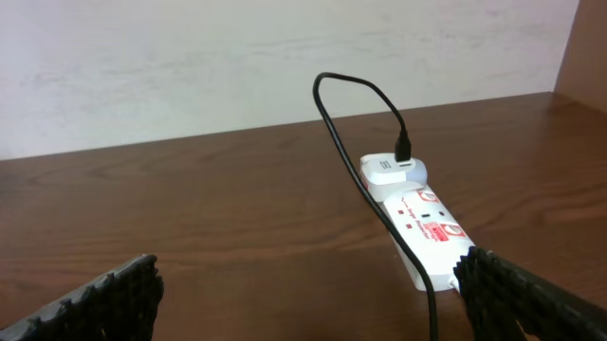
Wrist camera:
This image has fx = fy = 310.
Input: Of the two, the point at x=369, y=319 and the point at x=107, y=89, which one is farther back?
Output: point at x=107, y=89
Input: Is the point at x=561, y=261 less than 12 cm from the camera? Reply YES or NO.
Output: NO
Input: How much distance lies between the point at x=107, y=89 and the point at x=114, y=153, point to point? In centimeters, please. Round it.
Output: 12
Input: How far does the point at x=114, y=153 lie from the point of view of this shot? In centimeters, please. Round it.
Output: 59
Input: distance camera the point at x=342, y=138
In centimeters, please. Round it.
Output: 54
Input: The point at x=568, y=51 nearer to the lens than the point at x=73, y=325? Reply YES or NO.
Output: NO
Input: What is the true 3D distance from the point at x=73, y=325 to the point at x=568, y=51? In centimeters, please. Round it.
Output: 79
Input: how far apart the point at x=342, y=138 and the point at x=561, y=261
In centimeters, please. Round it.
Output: 34
